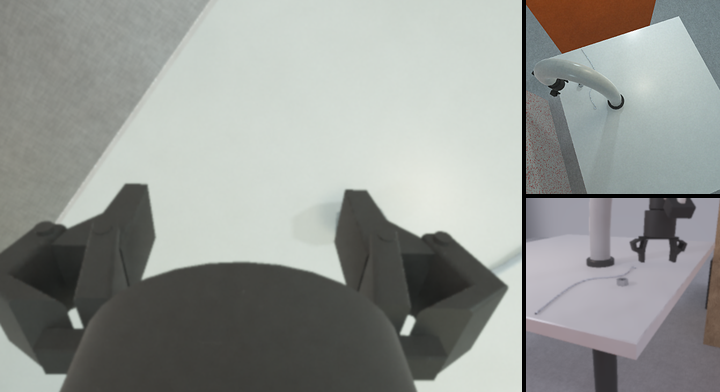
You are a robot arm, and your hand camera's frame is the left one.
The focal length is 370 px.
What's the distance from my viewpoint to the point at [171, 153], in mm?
180

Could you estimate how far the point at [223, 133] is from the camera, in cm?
17.6

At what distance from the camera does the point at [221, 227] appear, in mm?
207

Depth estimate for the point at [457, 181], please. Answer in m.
0.202

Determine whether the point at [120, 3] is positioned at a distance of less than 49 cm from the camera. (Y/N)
N

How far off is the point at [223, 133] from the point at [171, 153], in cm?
2.8

